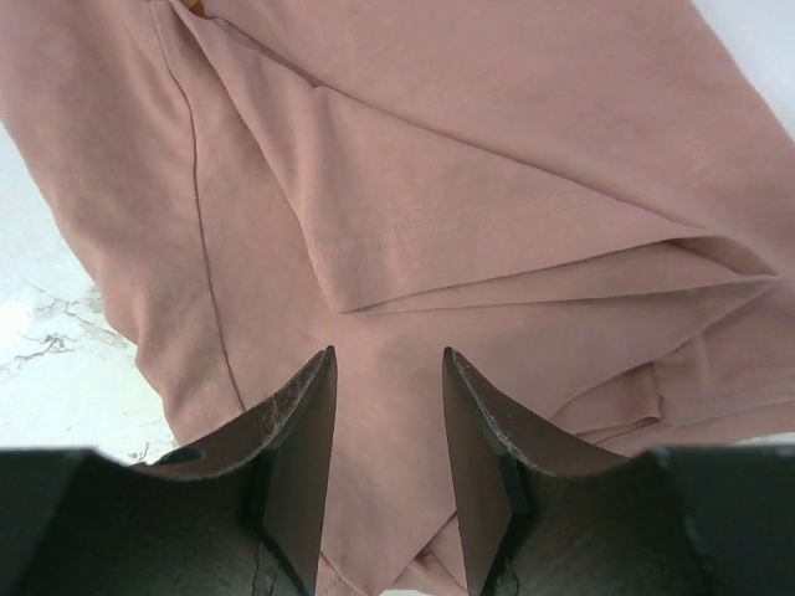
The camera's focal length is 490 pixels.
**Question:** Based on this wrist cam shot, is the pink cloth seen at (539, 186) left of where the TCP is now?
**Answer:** No

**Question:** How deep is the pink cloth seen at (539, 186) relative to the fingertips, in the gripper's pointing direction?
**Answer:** Approx. 0.071 metres

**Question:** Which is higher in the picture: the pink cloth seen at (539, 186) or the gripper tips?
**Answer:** The pink cloth seen at (539, 186)

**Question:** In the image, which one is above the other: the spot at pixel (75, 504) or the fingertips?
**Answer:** The fingertips

